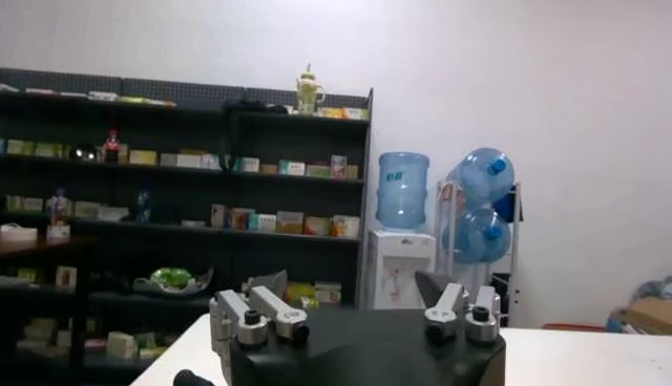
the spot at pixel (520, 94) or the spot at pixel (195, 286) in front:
The spot at pixel (195, 286)
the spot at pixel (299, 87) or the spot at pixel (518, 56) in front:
The spot at pixel (299, 87)
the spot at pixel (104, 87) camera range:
2.0 m
